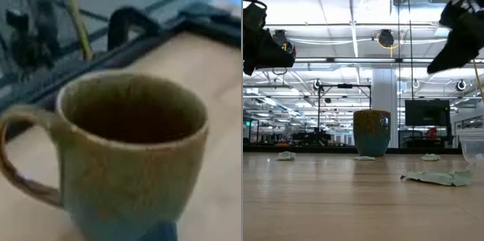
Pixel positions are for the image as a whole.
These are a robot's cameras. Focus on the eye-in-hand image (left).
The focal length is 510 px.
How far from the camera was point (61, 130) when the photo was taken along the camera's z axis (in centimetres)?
32.6

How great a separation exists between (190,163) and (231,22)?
1.654 feet

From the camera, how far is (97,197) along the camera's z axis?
1.088 ft

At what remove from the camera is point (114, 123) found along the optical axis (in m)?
0.39

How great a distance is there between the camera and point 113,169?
0.31 m

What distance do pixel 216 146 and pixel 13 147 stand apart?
0.20 metres

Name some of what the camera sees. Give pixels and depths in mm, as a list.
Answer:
- mug (119,157): 306 mm

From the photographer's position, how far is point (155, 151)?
0.993ft

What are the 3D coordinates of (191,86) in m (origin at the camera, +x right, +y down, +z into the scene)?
(0.089, -0.041, 0.624)

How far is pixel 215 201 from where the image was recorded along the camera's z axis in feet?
1.46

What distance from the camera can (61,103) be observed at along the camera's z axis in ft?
1.12

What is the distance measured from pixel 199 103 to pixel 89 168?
9.3 cm

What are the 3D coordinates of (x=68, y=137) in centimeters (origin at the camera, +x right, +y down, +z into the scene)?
(-3.2, 1.1, 32.1)

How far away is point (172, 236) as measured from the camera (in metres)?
0.09
